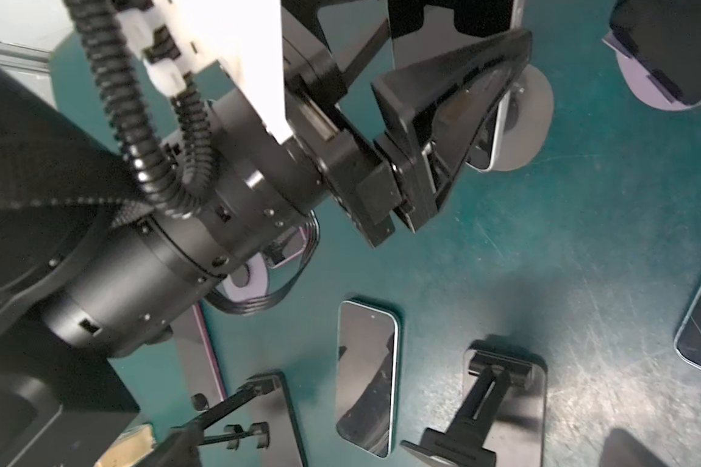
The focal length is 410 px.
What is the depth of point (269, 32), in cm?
12.0
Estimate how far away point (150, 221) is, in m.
0.15
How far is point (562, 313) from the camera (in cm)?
33.1
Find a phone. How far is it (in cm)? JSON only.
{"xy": [369, 328], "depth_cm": 42.4}
